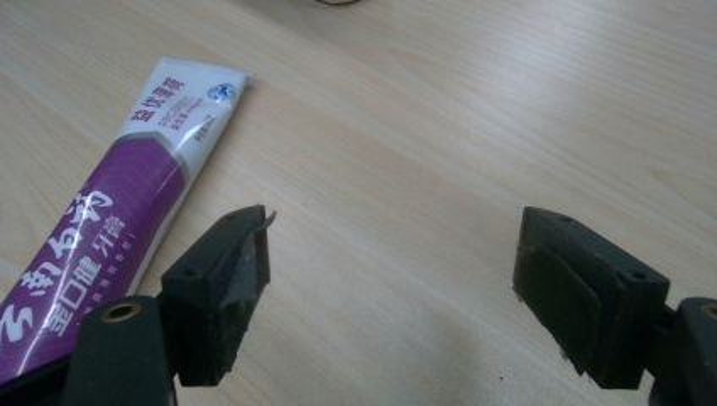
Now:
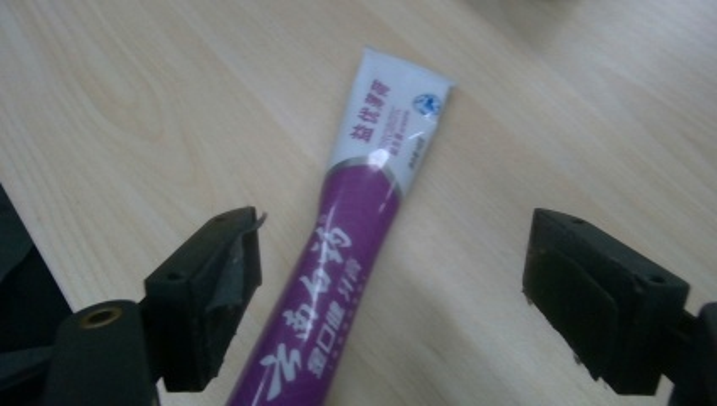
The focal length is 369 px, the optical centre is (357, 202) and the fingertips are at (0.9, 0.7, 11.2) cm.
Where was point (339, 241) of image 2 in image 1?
[97, 202]
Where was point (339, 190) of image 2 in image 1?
[111, 159]
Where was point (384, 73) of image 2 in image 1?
[179, 72]
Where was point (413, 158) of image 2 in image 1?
[200, 132]
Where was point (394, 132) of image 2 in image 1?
[179, 113]
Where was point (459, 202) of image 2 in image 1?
[261, 169]
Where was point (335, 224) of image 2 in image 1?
[97, 188]
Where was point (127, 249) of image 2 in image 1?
out of view
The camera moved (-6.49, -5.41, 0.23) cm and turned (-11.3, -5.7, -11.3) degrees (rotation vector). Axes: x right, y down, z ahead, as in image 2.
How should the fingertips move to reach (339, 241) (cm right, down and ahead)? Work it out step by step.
In image 1: (97, 202)
Lens distortion: small
Without the rotation = (97, 202) rotated by (11.3, 5.7, 11.3) degrees = (153, 84)
Shift in x = 153 - 339 = -186 px
Pixels from centre = 153 - 357 = -204 px
Depth = (focal length · move right - pixels from centre · move ahead) / shift = (369 · (-6.49) - (-204) · 0.23) / (-186) = (-2394.81 - (-46.92)) / (-186) = -2347.89 / (-186) = 12.6 cm
Right of the camera = (x - centre x) · depth / focal length = (339 - 357) · 12.6 / 369 = -0.6 cm
Down from the camera = (y - centre y) · depth / focal length = (241 - 202) · 12.6 / 369 = 1.3 cm
From the fingertips = (right, down, depth) - fingertips = (-0.6, 1.3, 12.6) - (0.9, 0.7, 11.2) = (-1.5, 0.6, 1.4) cm
Between the fingers? maybe
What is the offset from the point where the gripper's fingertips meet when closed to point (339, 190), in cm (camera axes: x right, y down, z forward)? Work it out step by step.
In image 1: (111, 159)
Lens distortion: small
Without the rotation = (111, 159) rotated by (11.3, 5.7, 11.3) degrees = (169, 43)
Shift in x = 169 - 339 = -170 px
Pixels from centre = 169 - 357 = -188 px
Depth = (focal length · move right - pixels from centre · move ahead) / shift = (369 · (-6.49) - (-188) · 0.23) / (-170) = (-2394.81 - (-43.24)) / (-170) = -2351.57 / (-170) = 13.8 cm
Right of the camera = (x - centre x) · depth / focal length = (339 - 357) · 13.8 / 369 = -0.7 cm
Down from the camera = (y - centre y) · depth / focal length = (190 - 202) · 13.8 / 369 = -0.4 cm
From the fingertips = (right, down, depth) - fingertips = (-0.7, -0.4, 13.8) - (0.9, 0.7, 11.2) = (-1.6, -1.1, 2.6) cm
Between the fingers? no
